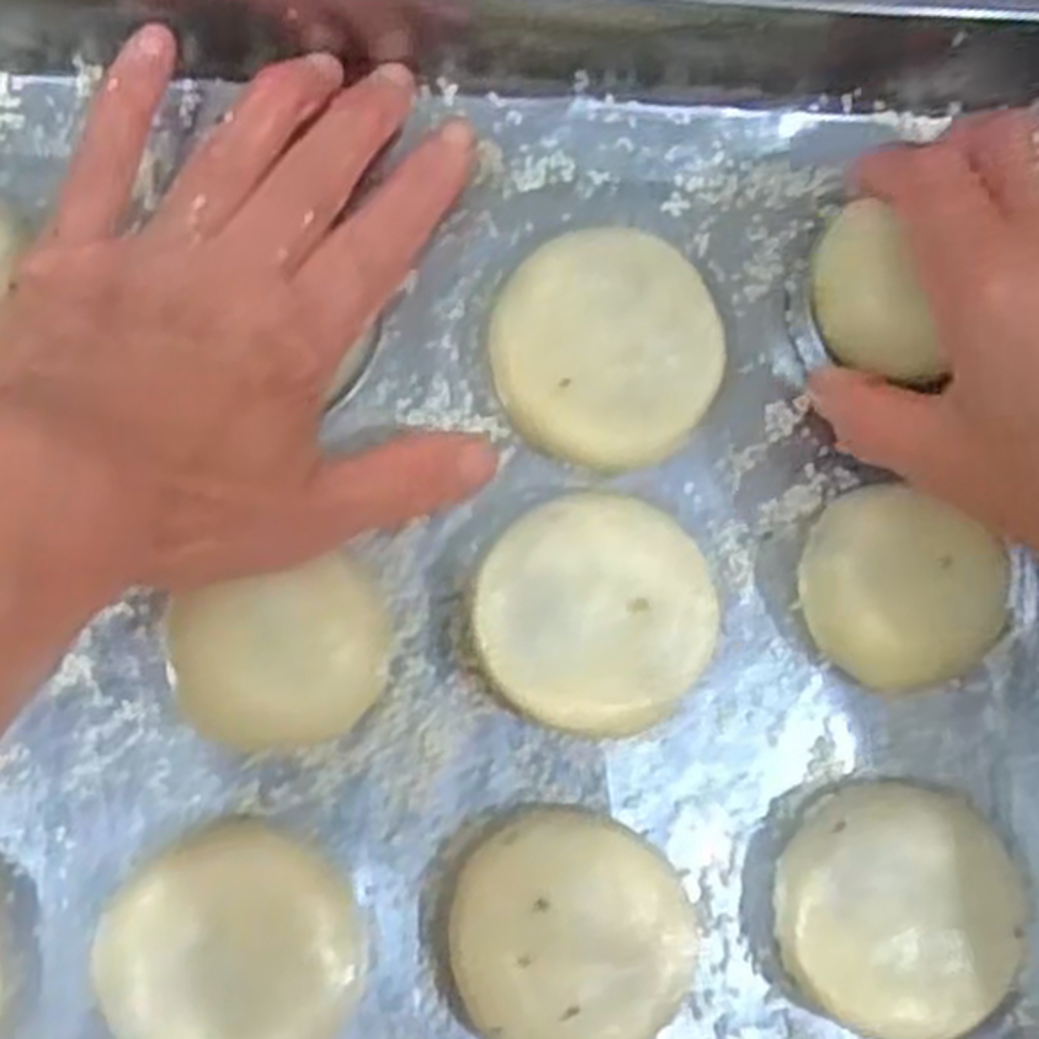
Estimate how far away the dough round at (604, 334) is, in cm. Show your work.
Opposite edges: (604, 227), (604, 471)
True size ≈ 6.4 cm
Apparent size = 471 - 227 = 244 px
Focal length ≈ 1330 px
Distance = focal length * true size / apparent size = 1330 * 6.4 / 244 = 34.9 cm
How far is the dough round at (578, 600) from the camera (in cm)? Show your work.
Opposite edges: (466, 614), (721, 614)
True size ≈ 6.5 cm
Apparent size = 721 - 466 = 255 px
Distance = focal length * true size / apparent size = 1330 * 6.5 / 255 = 33.9 cm
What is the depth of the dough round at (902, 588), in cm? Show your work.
Opposite edges: (796, 588), (1010, 588)
True size ≈ 5.5 cm
Apparent size = 1010 - 796 = 214 px
Distance = focal length * true size / apparent size = 1330 * 5.5 / 214 = 34.2 cm
